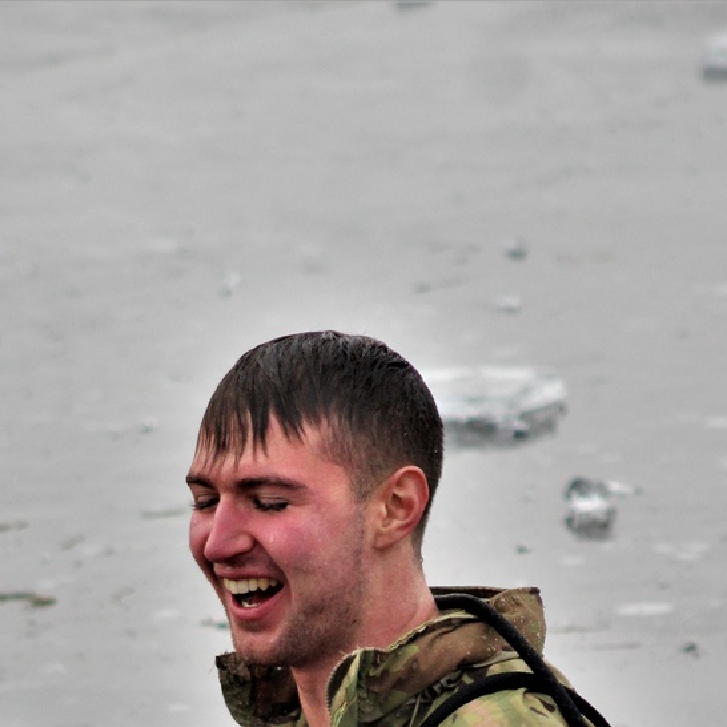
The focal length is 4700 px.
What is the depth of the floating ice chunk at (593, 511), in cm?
1976.6
